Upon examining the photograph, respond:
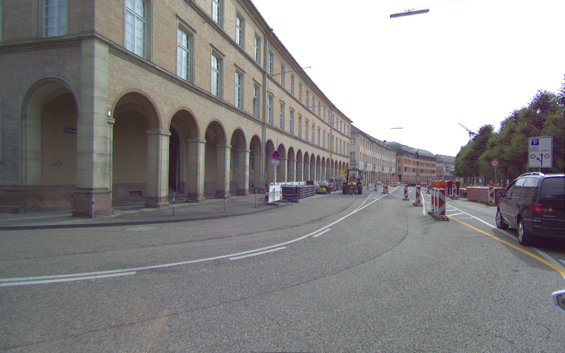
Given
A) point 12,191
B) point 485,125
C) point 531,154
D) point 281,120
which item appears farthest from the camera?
point 485,125

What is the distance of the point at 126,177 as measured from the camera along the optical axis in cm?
1529

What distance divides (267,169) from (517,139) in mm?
26892

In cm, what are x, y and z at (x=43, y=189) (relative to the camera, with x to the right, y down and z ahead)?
(-946, 41, 1139)

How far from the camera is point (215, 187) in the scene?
1896 cm

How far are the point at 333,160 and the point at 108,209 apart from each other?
48.4 metres

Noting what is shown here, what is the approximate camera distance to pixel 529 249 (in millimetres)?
6470

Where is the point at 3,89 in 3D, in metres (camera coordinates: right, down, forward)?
(-10.31, -3.15, 10.64)

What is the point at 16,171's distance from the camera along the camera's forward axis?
416 inches

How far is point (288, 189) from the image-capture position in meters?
20.8

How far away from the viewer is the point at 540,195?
20.9 feet

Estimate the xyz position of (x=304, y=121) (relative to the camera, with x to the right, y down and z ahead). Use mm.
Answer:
(2626, -7266, 38540)

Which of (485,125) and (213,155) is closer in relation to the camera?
(213,155)

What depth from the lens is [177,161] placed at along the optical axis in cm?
1965

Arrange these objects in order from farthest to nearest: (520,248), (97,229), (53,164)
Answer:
1. (53,164)
2. (97,229)
3. (520,248)

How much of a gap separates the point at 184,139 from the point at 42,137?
29.2 ft

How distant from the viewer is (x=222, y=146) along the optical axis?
18.8 metres

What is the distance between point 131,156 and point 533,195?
16.6 meters

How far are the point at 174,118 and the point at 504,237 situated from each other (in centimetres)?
1780

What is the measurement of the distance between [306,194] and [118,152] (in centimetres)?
1474

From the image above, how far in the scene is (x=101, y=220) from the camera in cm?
904

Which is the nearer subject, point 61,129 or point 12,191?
point 12,191
